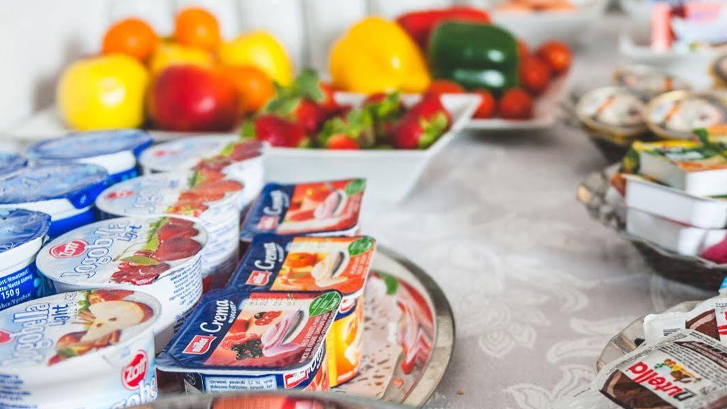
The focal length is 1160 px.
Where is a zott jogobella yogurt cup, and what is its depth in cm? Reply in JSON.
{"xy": [64, 358], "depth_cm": 44.6}
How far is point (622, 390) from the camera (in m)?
0.46
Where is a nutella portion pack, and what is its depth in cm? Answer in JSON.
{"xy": [662, 387], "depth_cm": 45.8}
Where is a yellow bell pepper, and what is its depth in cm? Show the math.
Location: (378, 59)
Edge pixels: (330, 51), (428, 68)
Span in pixels = √((428 − 330)² + (68 − 51)²) = 99 px
Actual span ≈ 9.0 cm
Depth = focal length × actual span ÷ span in pixels = 1160 × 9.0 ÷ 99 = 105.5 cm
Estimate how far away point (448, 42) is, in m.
1.04
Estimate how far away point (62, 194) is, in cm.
59.0
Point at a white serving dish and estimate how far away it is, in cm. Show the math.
Location: (368, 162)
Edge pixels: (267, 178), (475, 110)
Span in pixels = √((475 − 267)² + (178 − 110)²) = 219 px
Actual span ≈ 15.0 cm
Depth = focal length × actual span ÷ span in pixels = 1160 × 15.0 ÷ 219 = 79.5 cm
